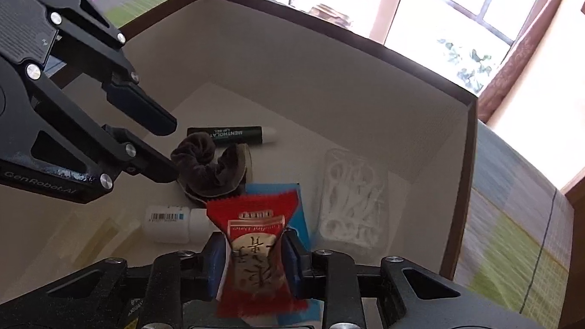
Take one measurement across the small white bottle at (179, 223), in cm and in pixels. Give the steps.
Actual span ≈ 2.8 cm
Edge pixels: (179, 244), (180, 206)
Span in the image = √((180 − 179)² + (244 − 206)²) = 38 px
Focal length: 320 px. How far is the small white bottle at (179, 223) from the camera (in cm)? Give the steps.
Depth = focal length × actual span / span in the image = 320 × 2.8 / 38 = 23.6 cm
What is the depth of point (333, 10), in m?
1.702
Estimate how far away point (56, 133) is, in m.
0.107
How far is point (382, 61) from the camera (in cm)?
21.3
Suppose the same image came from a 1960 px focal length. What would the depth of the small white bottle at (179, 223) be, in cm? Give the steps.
Depth = focal length × actual span / span in the image = 1960 × 2.8 / 38 = 144.4 cm
